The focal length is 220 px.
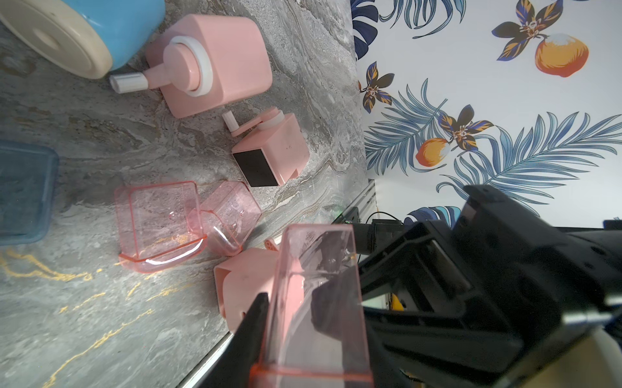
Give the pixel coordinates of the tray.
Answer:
(316,295)

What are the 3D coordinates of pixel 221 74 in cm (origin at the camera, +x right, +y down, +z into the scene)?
(-5.7, -7.0, 14.8)

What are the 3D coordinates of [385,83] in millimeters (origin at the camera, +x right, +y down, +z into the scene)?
(239, -281, 654)

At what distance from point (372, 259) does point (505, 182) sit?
62.0 cm

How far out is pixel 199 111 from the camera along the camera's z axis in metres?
0.175

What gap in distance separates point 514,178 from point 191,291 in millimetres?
720

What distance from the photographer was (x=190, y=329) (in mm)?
204

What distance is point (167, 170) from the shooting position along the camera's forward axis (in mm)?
190

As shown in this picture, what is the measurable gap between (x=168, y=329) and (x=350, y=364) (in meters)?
0.193

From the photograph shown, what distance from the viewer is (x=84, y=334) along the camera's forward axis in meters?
0.144

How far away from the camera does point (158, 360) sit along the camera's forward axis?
0.181 m

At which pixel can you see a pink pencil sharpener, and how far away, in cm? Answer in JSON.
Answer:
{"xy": [242, 285], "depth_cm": 18.9}

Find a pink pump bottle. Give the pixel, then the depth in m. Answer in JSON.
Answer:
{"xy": [208, 63], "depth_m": 0.143}

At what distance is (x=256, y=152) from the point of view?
223 millimetres

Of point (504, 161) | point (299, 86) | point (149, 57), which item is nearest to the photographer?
point (149, 57)

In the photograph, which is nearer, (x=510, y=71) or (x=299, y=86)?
(x=299, y=86)

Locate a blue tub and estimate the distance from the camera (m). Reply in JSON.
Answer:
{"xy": [66, 33], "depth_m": 0.109}

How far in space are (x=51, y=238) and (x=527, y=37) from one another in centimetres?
80.4

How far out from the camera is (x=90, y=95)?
0.488 ft

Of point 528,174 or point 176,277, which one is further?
point 528,174

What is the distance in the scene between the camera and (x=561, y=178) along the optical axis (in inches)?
19.61
